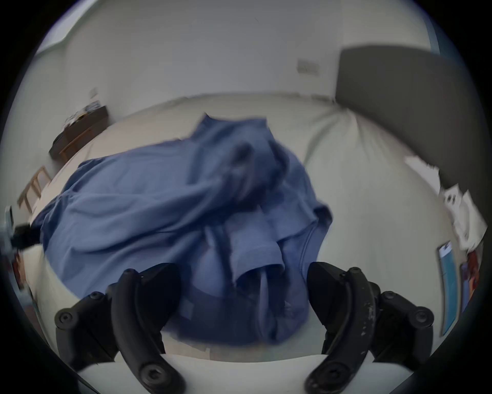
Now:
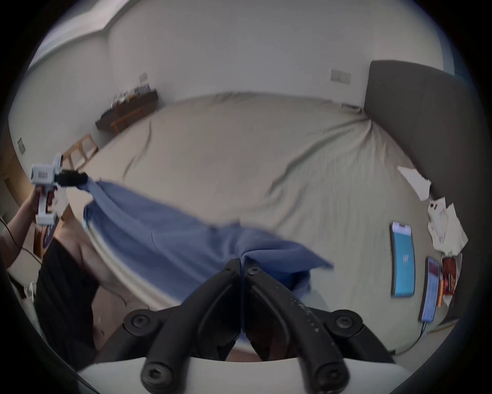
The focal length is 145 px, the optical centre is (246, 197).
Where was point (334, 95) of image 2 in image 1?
[301, 87]
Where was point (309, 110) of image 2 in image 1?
[278, 103]
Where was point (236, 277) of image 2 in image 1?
on the gripper
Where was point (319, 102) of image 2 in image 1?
[286, 96]
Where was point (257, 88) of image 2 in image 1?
[213, 89]
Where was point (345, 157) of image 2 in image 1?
[355, 157]
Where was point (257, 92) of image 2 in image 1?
[214, 93]
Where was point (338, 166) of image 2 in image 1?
[356, 174]
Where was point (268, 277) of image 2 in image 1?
on the gripper
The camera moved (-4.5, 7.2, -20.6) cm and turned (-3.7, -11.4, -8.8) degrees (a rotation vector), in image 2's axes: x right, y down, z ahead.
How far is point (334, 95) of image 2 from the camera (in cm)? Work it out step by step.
Match in image 1: (301, 87)
Lens distortion: too large to triangulate
Estimated depth ≈ 90.0 cm
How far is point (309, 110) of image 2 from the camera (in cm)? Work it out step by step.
Match in image 1: (278, 103)
Lens distortion: too large to triangulate
Estimated depth ≈ 71.3 cm
